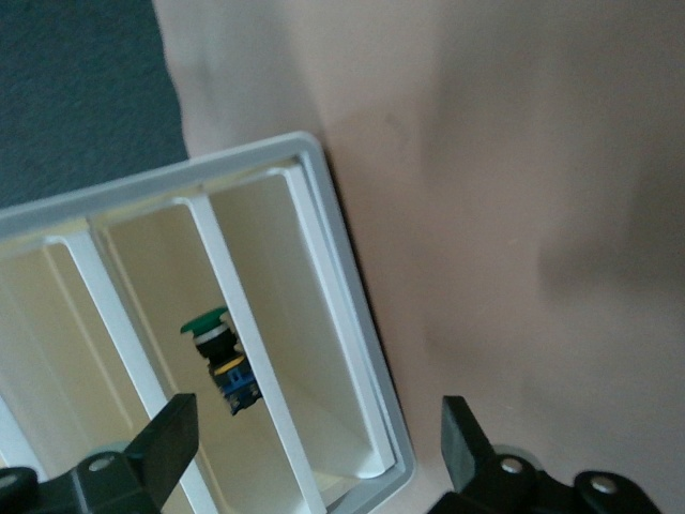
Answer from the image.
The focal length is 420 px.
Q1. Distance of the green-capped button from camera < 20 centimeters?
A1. no

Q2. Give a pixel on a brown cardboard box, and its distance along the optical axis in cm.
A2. not in the image

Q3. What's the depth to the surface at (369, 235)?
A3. approx. 27.3 centimeters

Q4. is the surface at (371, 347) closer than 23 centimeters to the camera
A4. no

